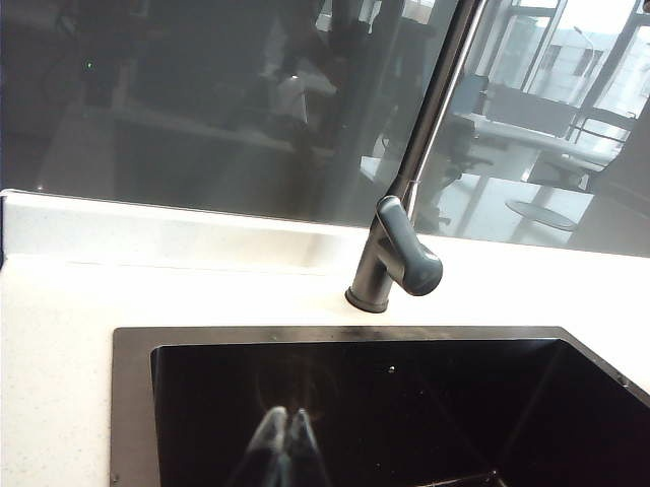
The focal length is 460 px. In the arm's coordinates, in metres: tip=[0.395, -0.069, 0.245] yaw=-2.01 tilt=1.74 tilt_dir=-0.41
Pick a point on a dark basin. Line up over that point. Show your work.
Dark basin: at (406, 416)
Going straight down, the gripper lands: below the image
Gap right in the image: about 0.139 m
Gap up in the image: about 0.325 m
Image right, in the arm's axes = (cos(yaw), sin(yaw)) = (cos(-2.01), sin(-2.01)) = (-0.425, -0.905)
Image up, in the arm's axes = (-sin(yaw), cos(yaw)) = (0.905, -0.425)
Move = gap right * image right + gap up * image up = 0.139 * (-0.425, -0.905) + 0.325 * (0.905, -0.425) = (0.235, -0.264) m
New position = tip + move = (0.395, -0.069) + (0.235, -0.264) = (0.630, -0.333) m
Length of the move = sqrt(0.235^2 + (-0.264)^2) = 0.353 m
Lined up already (within 0.02 m)? 0.353 >= 0.02, so no
